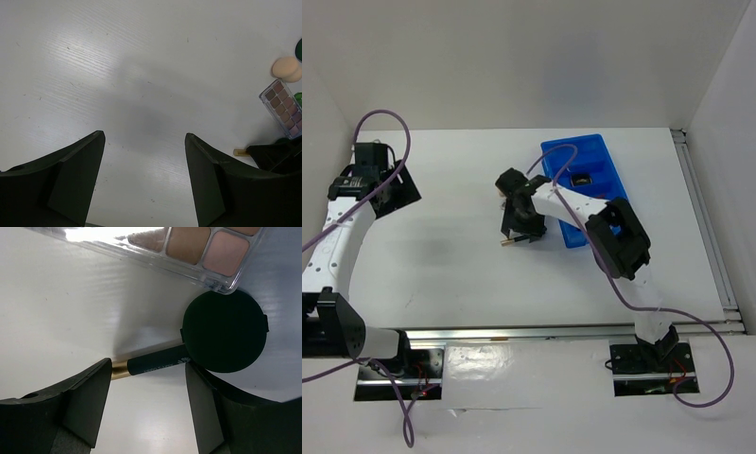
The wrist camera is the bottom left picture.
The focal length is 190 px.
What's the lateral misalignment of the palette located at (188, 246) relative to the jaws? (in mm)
23 millimetres right

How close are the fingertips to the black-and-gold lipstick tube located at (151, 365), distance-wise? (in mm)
Roughly 6 millimetres

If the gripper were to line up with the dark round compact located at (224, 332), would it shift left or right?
Right

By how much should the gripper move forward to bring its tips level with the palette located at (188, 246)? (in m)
Roughly 0.017 metres

